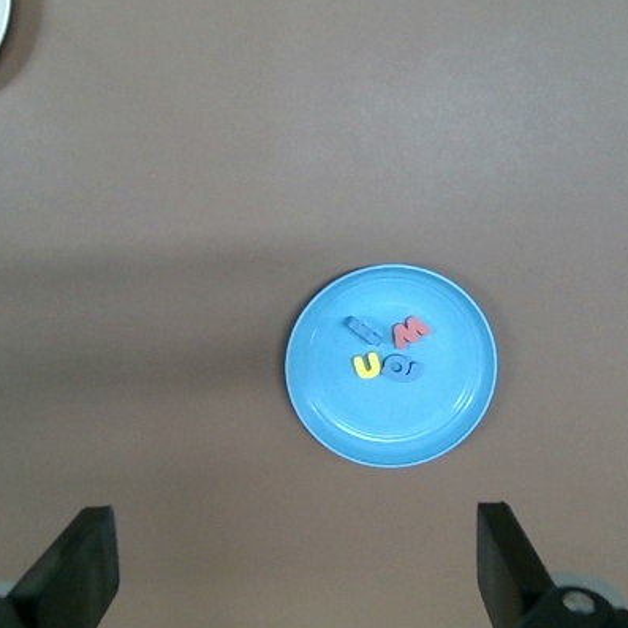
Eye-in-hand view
how far ahead along the gripper direction is the blue plate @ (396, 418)
Answer in cm.
Answer: 42.4 centimetres
How far sideways must you move the gripper to be aligned with the blue plate in cm?
Answer: 7.1 centimetres to the right
